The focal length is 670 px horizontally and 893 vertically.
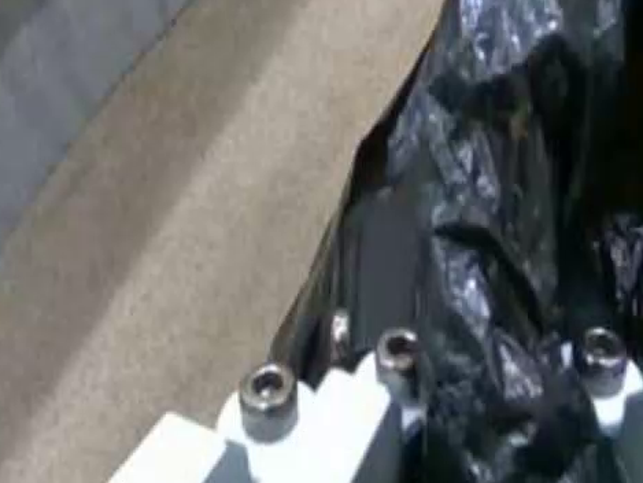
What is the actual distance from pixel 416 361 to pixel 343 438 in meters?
0.02

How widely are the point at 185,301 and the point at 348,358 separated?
0.42 meters

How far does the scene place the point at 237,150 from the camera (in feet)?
1.83

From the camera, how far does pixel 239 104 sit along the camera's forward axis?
578 millimetres

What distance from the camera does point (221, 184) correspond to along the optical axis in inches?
21.55

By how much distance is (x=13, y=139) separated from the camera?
0.52m

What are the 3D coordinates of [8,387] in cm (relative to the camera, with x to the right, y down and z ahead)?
(-21.7, 7.6, 49.8)

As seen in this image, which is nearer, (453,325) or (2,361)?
(453,325)

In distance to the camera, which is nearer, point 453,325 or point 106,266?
point 453,325

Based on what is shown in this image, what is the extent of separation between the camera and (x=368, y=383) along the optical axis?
0.282ft

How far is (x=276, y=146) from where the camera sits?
0.56 m

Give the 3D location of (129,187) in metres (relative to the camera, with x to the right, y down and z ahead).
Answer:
(-0.152, -0.034, 0.556)

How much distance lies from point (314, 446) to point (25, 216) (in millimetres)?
529

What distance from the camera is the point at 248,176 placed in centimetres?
54.8

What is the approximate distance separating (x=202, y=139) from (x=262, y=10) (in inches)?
4.69

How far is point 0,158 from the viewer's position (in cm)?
51.5

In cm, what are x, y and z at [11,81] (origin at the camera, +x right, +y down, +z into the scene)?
(-21.9, -8.7, 49.8)

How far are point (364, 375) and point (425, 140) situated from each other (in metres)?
0.03

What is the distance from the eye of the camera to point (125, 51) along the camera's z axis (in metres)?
0.58

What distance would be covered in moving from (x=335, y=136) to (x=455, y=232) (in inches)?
18.33
